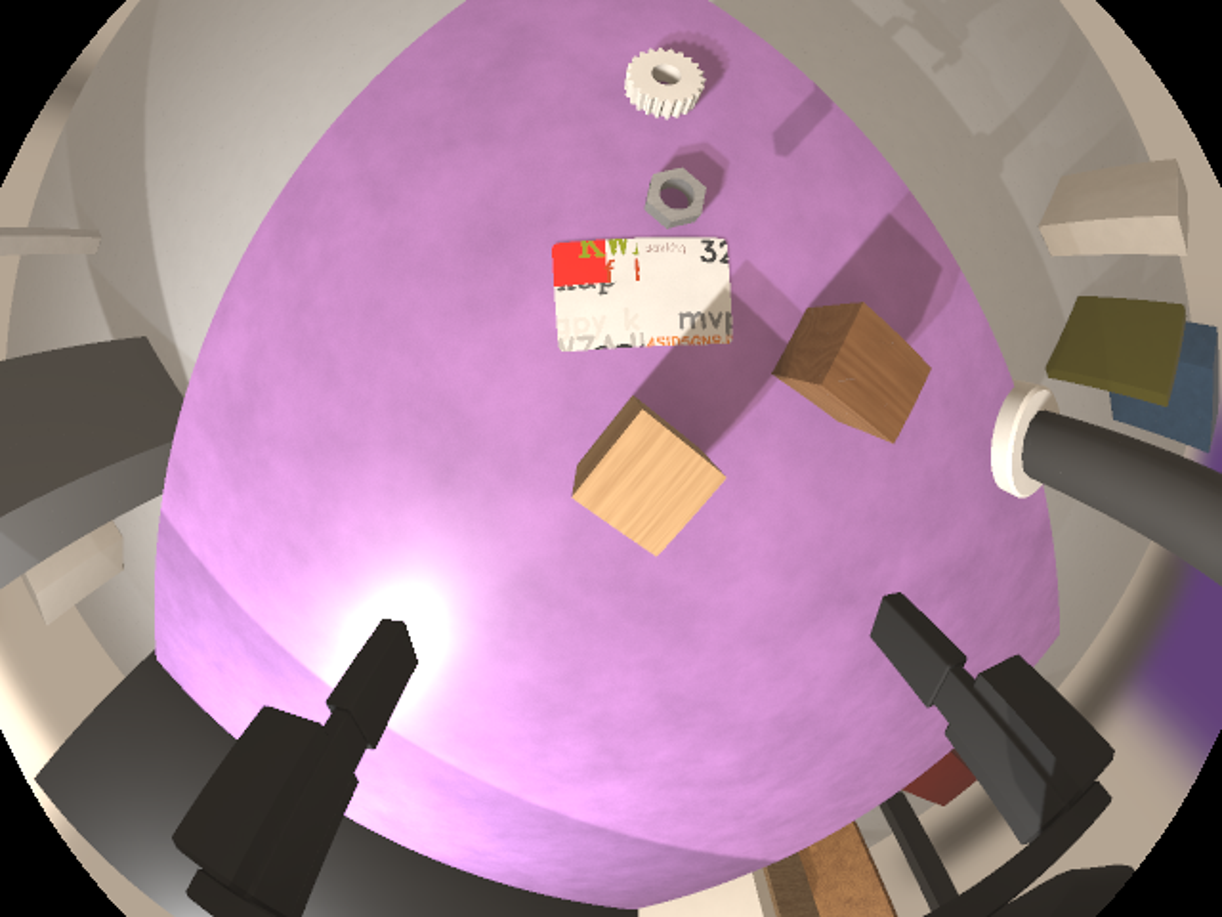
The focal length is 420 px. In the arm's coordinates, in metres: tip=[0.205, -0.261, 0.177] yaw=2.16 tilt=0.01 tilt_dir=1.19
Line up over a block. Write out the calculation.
Block: pixel (644, 478)
Where the gripper would land: (628, 496)
Gap right in the image ≈ 0.006 m
Gap up in the image ≈ 0.007 m
Image right, in the arm's axes = (cos(yaw), sin(yaw)) = (cos(2.16), sin(2.16)) = (-0.556, 0.831)
Image up, in the arm's axes = (-sin(yaw), cos(yaw)) = (-0.831, -0.556)
Move = gap right · image right + gap up · image up = 0.006 · (-0.556, 0.831) + 0.007 · (-0.831, -0.556) = (-0.009, 0.001) m
Goal = tip + move = (0.205, -0.261) + (-0.009, 0.001) = (0.196, -0.260) m
Length of the move = √((-0.009)² + 0.001²) = 0.009 m
Already lined up (within 0.02 m)? 0.009 < 0.02, so yes
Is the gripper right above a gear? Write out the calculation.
Gear: pixel (667, 73)
Where the gripper would land: (628, 496)
Gap right in the image ≈ 0.027 m
Gap up in the image ≈ 0.209 m
Image right, in the arm's axes = (cos(yaw), sin(yaw)) = (cos(2.16), sin(2.16)) = (-0.556, 0.831)
Image up, in the arm's axes = (-sin(yaw), cos(yaw)) = (-0.831, -0.556)
Move = gap right · image right + gap up · image up = 0.027 · (-0.556, 0.831) + 0.209 · (-0.831, -0.556) = (-0.189, -0.094) m
Goal = tip + move = (0.205, -0.261) + (-0.189, -0.094) = (0.016, -0.355) m
Length of the move = √((-0.189)² + (-0.094)²) = 0.211 m
Lined up (within 0.02 m)? 0.211 ≥ 0.02, so no
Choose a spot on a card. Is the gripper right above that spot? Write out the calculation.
Card: pixel (642, 293)
Where the gripper would land: (628, 496)
Gap right in the image ≈ 0.011 m
Gap up in the image ≈ 0.085 m
Image right, in the arm's axes = (cos(yaw), sin(yaw)) = (cos(2.16), sin(2.16)) = (-0.556, 0.831)
Image up, in the arm's axes = (-sin(yaw), cos(yaw)) = (-0.831, -0.556)
Move = gap right · image right + gap up · image up = 0.011 · (-0.556, 0.831) + 0.085 · (-0.831, -0.556) = (-0.077, -0.038) m
Goal = tip + move = (0.205, -0.261) + (-0.077, -0.038) = (0.128, -0.299) m
Length of the move = √((-0.077)² + (-0.038)²) = 0.086 m
Lined up (within 0.02 m)? 0.086 ≥ 0.02, so no
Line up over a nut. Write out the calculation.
Nut: pixel (682, 186)
Where the gripper would land: (628, 496)
Gap right in the image ≈ 0.031 m
Gap up in the image ≈ 0.139 m
Image right, in the arm's axes = (cos(yaw), sin(yaw)) = (cos(2.16), sin(2.16)) = (-0.556, 0.831)
Image up, in the arm's axes = (-sin(yaw), cos(yaw)) = (-0.831, -0.556)
Move = gap right · image right + gap up · image up = 0.031 · (-0.556, 0.831) + 0.139 · (-0.831, -0.556) = (-0.133, -0.052) m
Goal = tip + move = (0.205, -0.261) + (-0.133, -0.052) = (0.072, -0.313) m
Length of the move = √((-0.133)² + (-0.052)²) = 0.143 m
Already lined up (within 0.02 m)? 0.143 ≥ 0.02, so no
